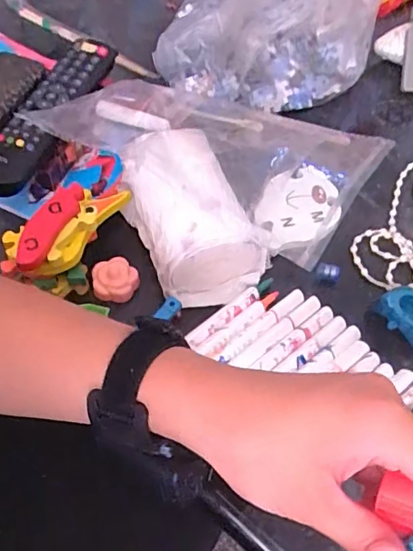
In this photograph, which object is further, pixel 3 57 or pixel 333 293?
pixel 3 57

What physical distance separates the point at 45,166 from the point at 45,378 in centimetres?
24.4

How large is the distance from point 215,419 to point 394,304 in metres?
0.217

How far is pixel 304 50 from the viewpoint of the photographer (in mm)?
562

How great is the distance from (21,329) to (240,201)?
0.196 m

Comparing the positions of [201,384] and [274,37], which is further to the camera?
[274,37]

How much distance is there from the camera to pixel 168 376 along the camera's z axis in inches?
9.56

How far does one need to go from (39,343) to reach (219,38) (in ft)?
1.195

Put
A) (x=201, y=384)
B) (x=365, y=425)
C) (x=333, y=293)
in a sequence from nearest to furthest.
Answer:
(x=365, y=425)
(x=201, y=384)
(x=333, y=293)

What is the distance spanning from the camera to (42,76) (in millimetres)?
494

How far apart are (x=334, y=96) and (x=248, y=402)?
0.416 meters

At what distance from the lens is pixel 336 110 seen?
555 mm

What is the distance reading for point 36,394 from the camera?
282 mm

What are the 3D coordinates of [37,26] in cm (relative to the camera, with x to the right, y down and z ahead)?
(-20.1, -28.5, 64.2)

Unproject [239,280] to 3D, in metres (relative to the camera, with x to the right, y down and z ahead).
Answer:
(0.025, 0.007, 0.411)

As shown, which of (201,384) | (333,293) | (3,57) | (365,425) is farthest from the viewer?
(3,57)

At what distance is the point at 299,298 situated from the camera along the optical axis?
1.341 feet

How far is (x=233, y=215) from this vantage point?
0.394 meters

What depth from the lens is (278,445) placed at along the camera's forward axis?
0.220 meters

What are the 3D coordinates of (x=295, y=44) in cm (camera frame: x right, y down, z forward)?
(8.5, -22.0, 55.7)

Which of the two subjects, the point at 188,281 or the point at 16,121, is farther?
the point at 16,121

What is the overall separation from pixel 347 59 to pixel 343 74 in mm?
13

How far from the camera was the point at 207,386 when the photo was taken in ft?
0.783
